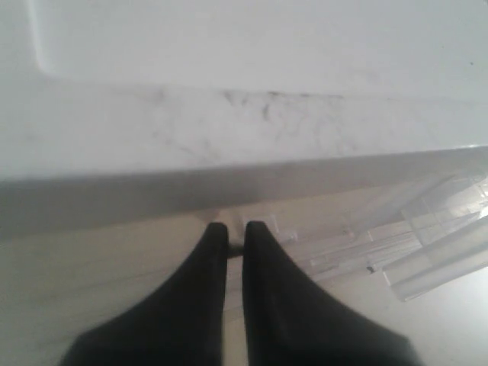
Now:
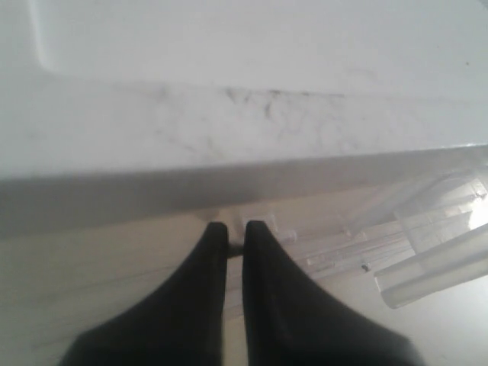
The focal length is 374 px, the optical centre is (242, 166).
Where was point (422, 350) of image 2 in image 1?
[429, 353]
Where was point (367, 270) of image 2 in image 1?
[372, 271]
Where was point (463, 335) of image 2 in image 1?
[472, 339]
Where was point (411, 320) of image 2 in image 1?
[418, 323]
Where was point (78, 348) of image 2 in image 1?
on the gripper
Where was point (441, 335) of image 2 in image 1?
[449, 339]
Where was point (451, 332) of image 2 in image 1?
[458, 336]
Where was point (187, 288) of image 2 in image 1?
on the gripper
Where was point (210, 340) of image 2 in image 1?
on the gripper
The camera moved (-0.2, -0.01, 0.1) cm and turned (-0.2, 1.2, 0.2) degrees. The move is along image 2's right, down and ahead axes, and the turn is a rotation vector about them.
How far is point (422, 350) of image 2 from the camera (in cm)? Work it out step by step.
In image 1: (429, 353)
Lens distortion: small
With the camera's turn undone = (429, 353) rotated by (0.2, -1.2, -0.2) degrees = (420, 349)
Parallax in x = 420 − 422 = -2 px, too small to triangulate
Depth ≈ 36.4 cm
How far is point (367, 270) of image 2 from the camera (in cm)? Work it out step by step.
In image 1: (372, 271)
Lens distortion: small
With the camera's turn undone = (372, 271) rotated by (0.2, -1.2, -0.2) degrees = (364, 268)
Parallax in x = 364 − 367 = -3 px, too small to triangulate
Depth ≈ 39.0 cm
